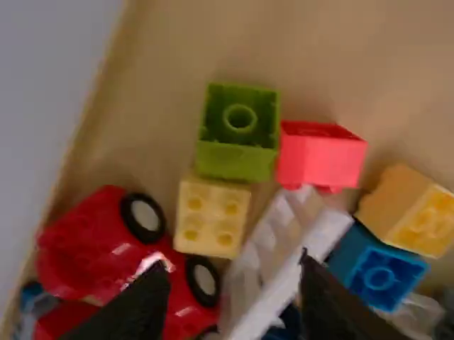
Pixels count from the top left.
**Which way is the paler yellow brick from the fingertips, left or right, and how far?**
Close to 0.4 inches left.

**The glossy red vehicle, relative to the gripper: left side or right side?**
left

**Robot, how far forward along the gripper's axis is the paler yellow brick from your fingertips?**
I'd say 1.5 inches.

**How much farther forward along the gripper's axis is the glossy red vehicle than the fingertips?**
About 1.3 inches, forward only.

